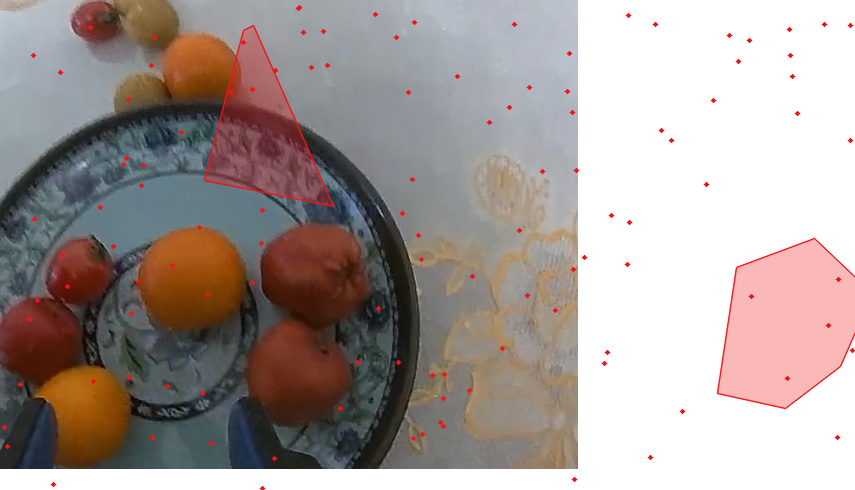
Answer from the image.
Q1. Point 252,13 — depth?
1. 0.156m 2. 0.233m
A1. 2.

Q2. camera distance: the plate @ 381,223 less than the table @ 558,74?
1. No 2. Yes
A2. 2.

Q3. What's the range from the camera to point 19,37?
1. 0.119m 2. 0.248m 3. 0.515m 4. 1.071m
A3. 2.

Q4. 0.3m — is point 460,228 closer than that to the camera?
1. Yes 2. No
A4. 1.

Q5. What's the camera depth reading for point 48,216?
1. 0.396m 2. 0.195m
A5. 2.

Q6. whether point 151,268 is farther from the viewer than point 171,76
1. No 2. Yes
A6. 1.

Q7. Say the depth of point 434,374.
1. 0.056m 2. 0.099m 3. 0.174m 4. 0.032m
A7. 3.

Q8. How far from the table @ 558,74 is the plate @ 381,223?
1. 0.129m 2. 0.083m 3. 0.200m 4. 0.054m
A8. 1.

